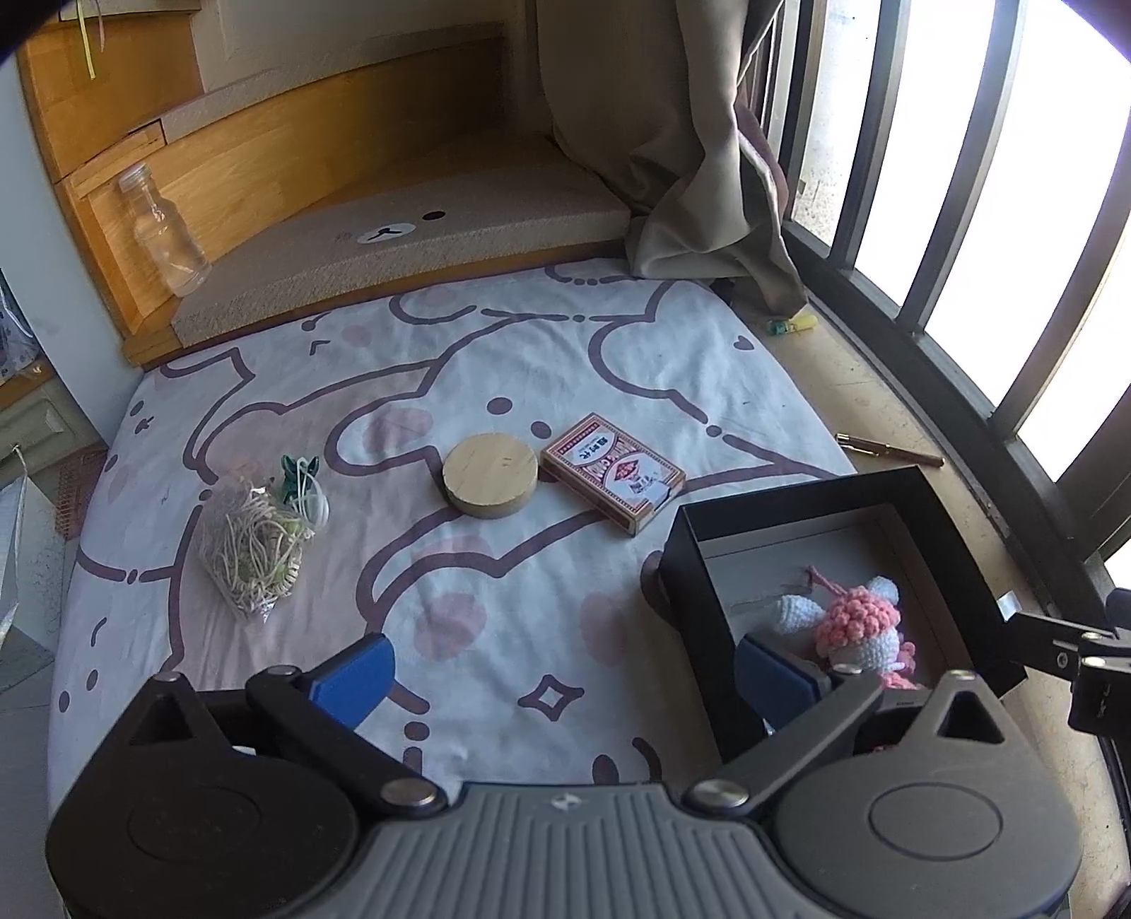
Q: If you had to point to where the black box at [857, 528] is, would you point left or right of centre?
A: Right.
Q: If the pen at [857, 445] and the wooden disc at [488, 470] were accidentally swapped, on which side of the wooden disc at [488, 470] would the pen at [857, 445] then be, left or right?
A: Left.
